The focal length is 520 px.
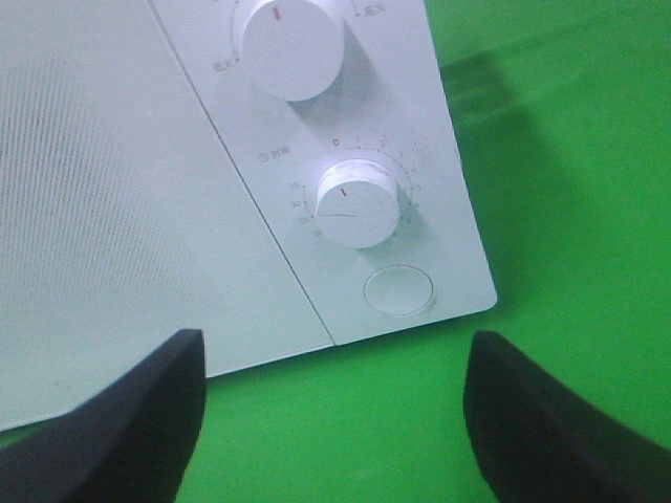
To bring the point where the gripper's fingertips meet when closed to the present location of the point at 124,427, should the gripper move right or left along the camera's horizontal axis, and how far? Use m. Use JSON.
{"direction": "left", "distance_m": 0.030}

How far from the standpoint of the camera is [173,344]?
105 mm

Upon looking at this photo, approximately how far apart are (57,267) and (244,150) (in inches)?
4.68

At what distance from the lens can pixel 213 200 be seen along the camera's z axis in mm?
240

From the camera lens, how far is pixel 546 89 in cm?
45.8

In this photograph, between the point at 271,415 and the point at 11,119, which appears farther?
the point at 271,415

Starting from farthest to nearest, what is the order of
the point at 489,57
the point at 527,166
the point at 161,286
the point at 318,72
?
1. the point at 489,57
2. the point at 527,166
3. the point at 161,286
4. the point at 318,72

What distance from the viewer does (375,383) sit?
279mm

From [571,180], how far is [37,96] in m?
0.309

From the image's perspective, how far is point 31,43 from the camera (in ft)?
0.660

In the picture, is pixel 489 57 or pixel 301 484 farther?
pixel 489 57

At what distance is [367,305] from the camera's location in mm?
273

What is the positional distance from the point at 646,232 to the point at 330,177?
0.615ft

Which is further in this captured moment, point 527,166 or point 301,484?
point 527,166

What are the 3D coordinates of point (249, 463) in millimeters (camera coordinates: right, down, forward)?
(-45, 119, 272)

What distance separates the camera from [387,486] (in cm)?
23.4

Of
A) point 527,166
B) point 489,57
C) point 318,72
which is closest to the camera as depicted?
point 318,72

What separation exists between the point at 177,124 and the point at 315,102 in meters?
0.059

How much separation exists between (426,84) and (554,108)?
0.877 feet

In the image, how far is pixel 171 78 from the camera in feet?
0.682

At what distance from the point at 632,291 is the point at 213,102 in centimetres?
22.0

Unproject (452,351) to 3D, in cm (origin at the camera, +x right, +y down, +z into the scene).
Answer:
(6.1, 6.3, 27.6)

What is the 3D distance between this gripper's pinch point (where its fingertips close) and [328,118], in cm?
12.2

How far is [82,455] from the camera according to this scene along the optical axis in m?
0.068

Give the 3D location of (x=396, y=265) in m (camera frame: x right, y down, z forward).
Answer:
(0.030, 0.016, 0.256)

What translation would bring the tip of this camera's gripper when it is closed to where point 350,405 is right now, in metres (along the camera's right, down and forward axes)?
(0.007, 0.059, 0.155)

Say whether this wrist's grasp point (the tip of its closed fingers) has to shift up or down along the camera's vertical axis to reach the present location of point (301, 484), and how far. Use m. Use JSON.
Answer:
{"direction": "down", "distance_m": 0.089}
